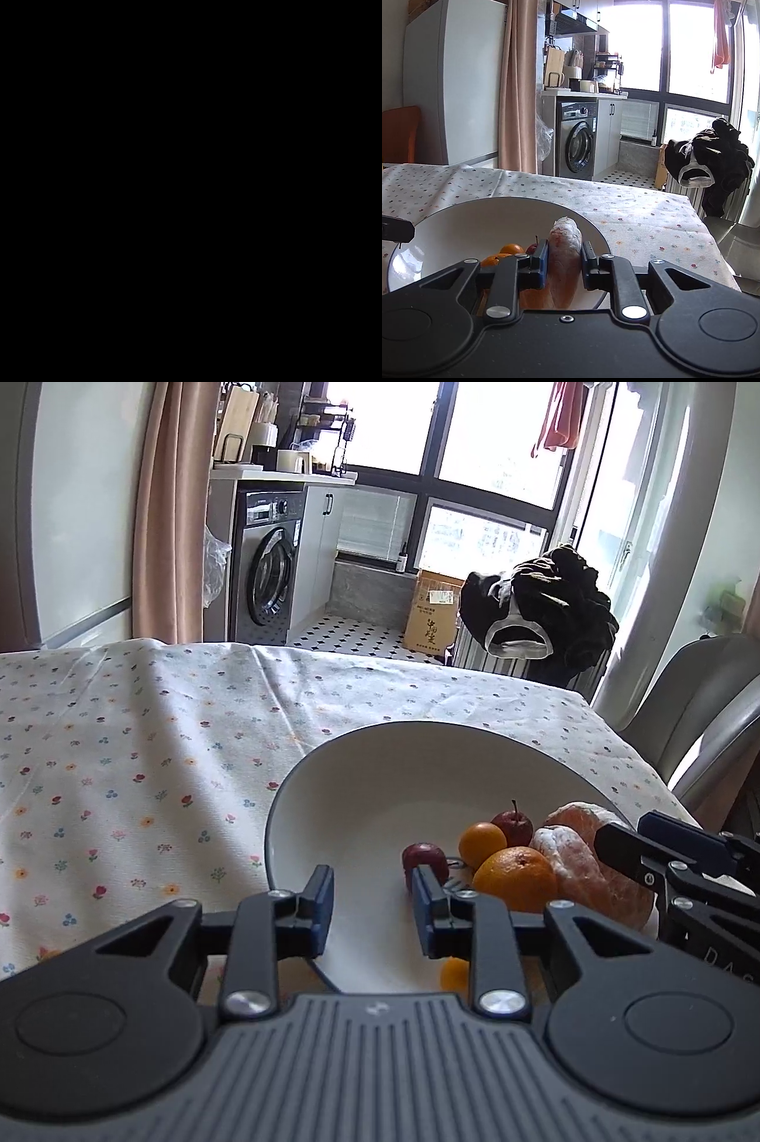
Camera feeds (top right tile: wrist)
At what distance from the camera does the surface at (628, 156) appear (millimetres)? Around 2719 mm
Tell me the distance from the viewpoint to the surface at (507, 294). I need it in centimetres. Around 6.4 cm
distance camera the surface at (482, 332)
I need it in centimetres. Around 4.7 cm
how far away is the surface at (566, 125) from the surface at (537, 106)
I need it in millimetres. Around 374 mm
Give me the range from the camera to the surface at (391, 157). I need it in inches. Around 35.9 in
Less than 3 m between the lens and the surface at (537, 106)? Yes
